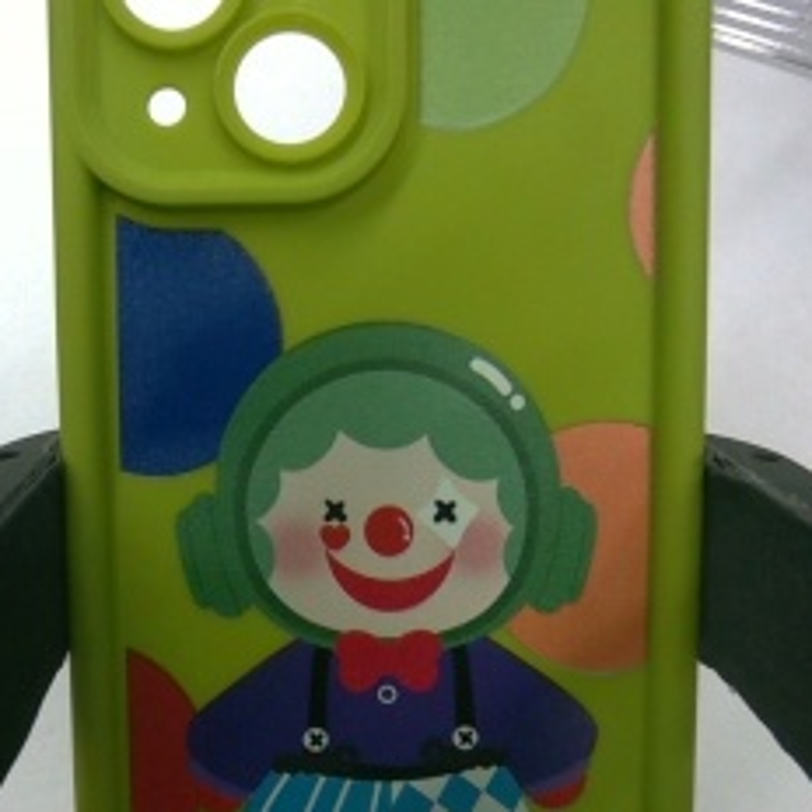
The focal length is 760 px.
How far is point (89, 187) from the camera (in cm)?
7.8
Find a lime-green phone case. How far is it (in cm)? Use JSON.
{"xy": [379, 201], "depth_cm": 7.8}
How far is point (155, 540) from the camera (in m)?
0.08
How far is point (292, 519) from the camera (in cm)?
8.0
